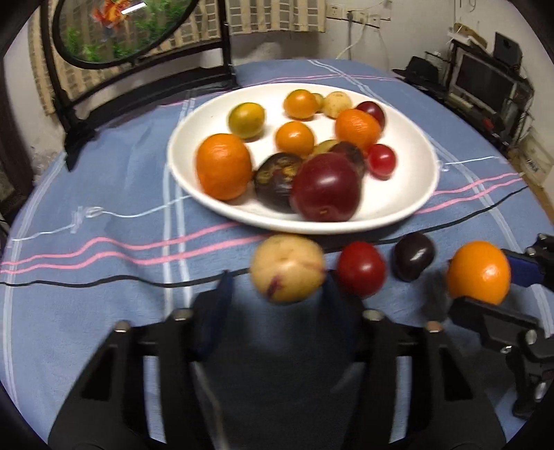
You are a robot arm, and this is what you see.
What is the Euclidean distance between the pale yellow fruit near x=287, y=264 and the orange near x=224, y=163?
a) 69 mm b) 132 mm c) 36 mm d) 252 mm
a) 69 mm
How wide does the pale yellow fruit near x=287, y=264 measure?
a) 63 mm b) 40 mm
b) 40 mm
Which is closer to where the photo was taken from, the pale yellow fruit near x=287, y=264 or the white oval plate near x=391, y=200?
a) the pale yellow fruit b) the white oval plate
a) the pale yellow fruit
